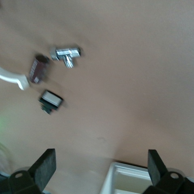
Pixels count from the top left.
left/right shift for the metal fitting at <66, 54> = Left by 7.9 cm.
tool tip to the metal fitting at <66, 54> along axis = 15.4 cm.
